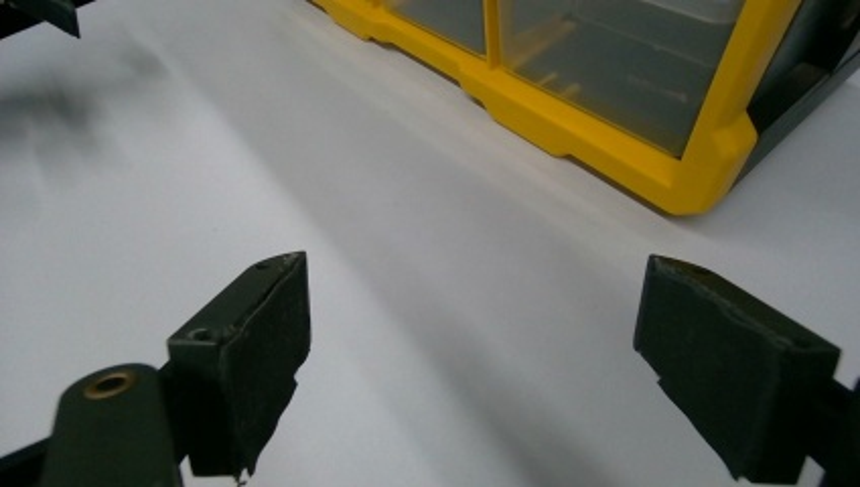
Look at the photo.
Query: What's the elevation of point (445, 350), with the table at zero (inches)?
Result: about 0.0 inches
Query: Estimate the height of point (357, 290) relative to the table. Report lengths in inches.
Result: about 0.0 inches
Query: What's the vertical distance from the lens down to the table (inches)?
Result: about 6.8 inches
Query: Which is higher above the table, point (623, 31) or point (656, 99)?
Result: point (623, 31)
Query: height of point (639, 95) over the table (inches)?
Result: about 1.9 inches
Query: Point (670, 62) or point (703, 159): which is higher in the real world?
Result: point (670, 62)
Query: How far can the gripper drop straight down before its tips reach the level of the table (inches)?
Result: about 3.1 inches
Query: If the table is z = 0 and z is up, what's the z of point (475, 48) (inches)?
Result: about 1.2 inches
